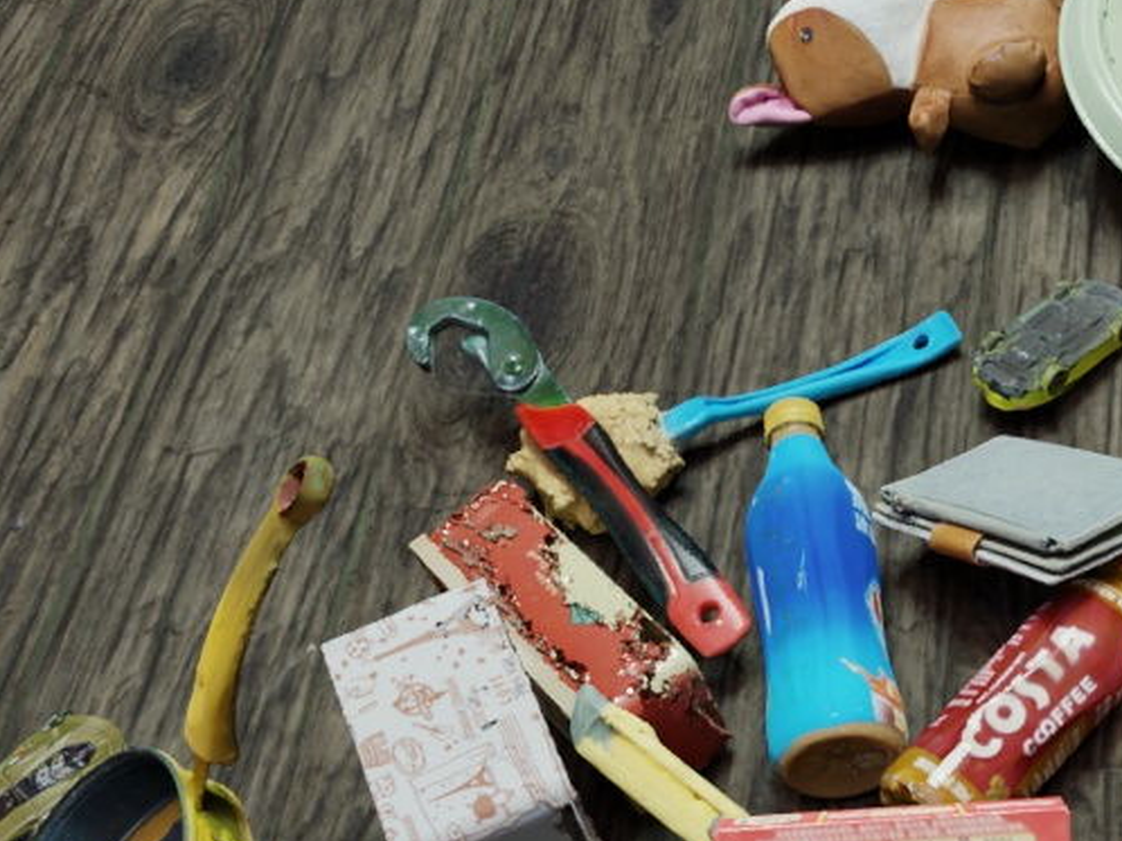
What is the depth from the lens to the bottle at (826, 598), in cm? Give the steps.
Opposite edges: (779, 401), (849, 797)
True size across the line of sight ≈ 19.7 cm
Apparent size = √((849 - 779)² + (797 - 401)²) = 402 px
Focal length ≈ 2070 px
Distance from the camera = focal length × true size / apparent size = 2070 × 19.7 / 402 = 101.4 cm
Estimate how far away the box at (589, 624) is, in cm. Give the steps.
Opposite edges: (451, 511), (709, 767)
True size across the line of sight ≈ 17.6 cm
Apparent size = √((709 - 451)² + (767 - 511)²) = 363 px
Distance from the camera = focal length × true size / apparent size = 2070 × 17.6 / 363 = 100.4 cm
